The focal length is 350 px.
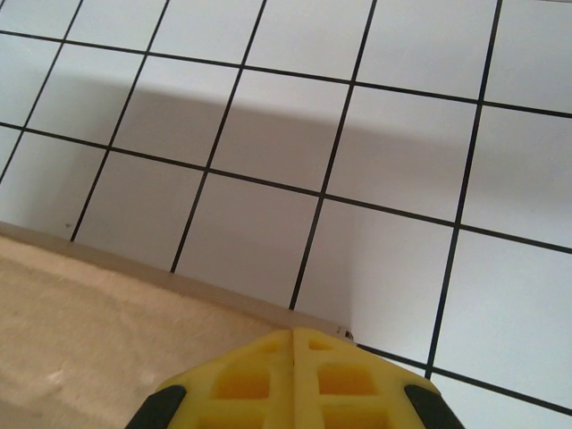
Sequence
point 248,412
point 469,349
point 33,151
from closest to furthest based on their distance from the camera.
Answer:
point 248,412 < point 469,349 < point 33,151

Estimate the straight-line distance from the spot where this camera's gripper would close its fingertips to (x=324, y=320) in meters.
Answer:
0.164

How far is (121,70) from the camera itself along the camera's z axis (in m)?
0.336

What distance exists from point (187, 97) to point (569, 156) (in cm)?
30.5

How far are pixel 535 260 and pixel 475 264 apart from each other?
39mm

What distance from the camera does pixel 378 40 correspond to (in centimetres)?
29.7

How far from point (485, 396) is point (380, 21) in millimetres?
297

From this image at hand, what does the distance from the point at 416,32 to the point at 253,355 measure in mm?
308

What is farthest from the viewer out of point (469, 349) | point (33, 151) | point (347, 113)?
point (33, 151)

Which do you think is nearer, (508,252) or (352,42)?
(508,252)

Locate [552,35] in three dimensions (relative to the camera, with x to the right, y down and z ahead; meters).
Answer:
(0.207, -0.142, 0.272)

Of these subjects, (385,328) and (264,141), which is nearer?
(385,328)

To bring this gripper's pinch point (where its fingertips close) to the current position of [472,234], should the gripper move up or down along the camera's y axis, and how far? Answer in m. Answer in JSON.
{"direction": "up", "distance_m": 0.023}

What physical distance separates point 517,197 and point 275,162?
0.179 meters

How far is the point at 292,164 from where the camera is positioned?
28.4 centimetres

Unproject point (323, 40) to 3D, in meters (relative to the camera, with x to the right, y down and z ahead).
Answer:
(0.033, -0.155, 0.306)

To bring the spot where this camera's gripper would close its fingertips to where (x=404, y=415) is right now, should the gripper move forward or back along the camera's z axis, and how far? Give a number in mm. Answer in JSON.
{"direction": "back", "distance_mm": 38}

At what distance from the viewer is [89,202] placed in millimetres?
308

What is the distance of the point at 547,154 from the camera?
0.252 metres

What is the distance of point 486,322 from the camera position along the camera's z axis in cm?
23.4

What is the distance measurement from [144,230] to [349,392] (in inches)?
10.14

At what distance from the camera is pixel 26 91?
35.1 cm

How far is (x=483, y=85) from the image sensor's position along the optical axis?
27.2 cm

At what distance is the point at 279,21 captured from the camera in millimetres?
319

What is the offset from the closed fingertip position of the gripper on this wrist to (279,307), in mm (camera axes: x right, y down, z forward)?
(-7, 31, 165)

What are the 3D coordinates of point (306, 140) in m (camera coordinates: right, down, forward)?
(0.017, -0.063, 0.286)

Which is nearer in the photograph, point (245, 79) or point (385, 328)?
point (385, 328)
